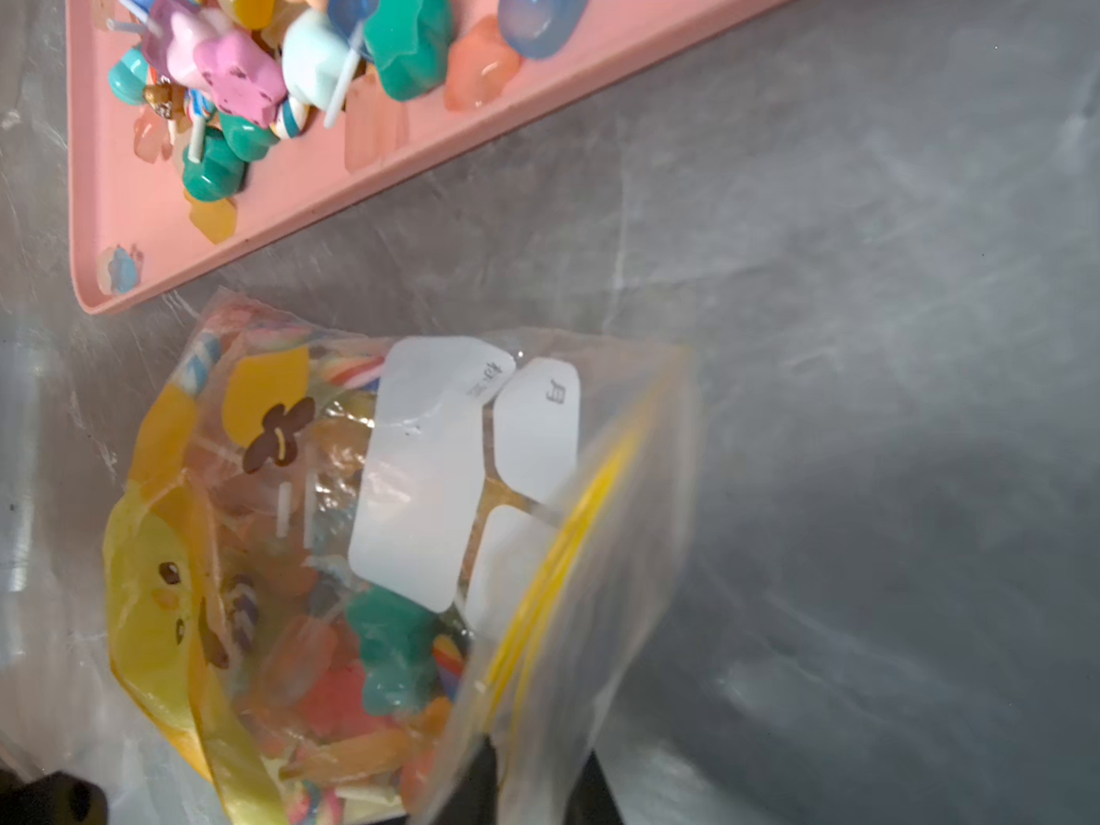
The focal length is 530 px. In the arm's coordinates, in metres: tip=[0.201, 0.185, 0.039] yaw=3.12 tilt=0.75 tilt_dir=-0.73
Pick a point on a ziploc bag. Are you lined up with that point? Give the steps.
Ziploc bag: at (362, 532)
Spot straight below the gripper: (537, 759)
Offset right in the image: about -0.049 m
Offset up in the image: about 0.035 m
Image right, in the arm's axes = (cos(yaw), sin(yaw)) = (cos(3.12), sin(3.12)) = (-1.000, 0.022)
Image up, in the arm's axes = (-sin(yaw), cos(yaw)) = (-0.022, -1.000)
Move = offset right * image right + offset up * image up = -0.049 * (-1.000, 0.022) + 0.035 * (-0.022, -1.000) = (0.048, -0.036) m
Target = tip + move = (0.201, 0.185) + (0.048, -0.036) = (0.249, 0.149) m
Length of the move = sqrt(0.048^2 + (-0.036)^2) = 0.060 m
Lined up (within 0.02 m)? 0.060 >= 0.02, so no
